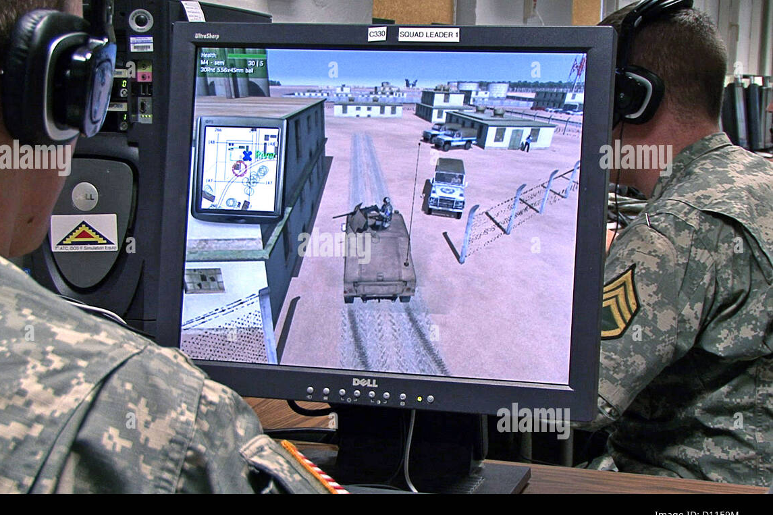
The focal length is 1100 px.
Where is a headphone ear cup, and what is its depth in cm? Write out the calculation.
Pixel: (35, 76)
Edges: (26, 143), (44, 9)
Apparent size = √((44 - 26)² + (143 - 9)²) = 135 px
Physical size ≈ 9.2 cm
Depth = focal length × physical size / apparent size = 1100 × 9.2 / 135 = 75.0 cm
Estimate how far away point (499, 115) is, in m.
0.948
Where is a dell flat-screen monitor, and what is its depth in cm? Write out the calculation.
Pixel: (389, 213)
Edges: (167, 192), (603, 234)
Apparent size = √((603 - 167)² + (234 - 192)²) = 438 px
Physical size ≈ 38.6 cm
Depth = focal length × physical size / apparent size = 1100 × 38.6 / 438 = 96.9 cm
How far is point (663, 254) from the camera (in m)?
1.191
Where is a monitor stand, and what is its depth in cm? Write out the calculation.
Pixel: (429, 453)
Edges: (311, 455), (529, 471)
Apparent size = √((529 - 311)² + (471 - 455)²) = 219 px
Physical size ≈ 20.4 cm
Depth = focal length × physical size / apparent size = 1100 × 20.4 / 219 = 102.5 cm
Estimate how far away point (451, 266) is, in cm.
95.7
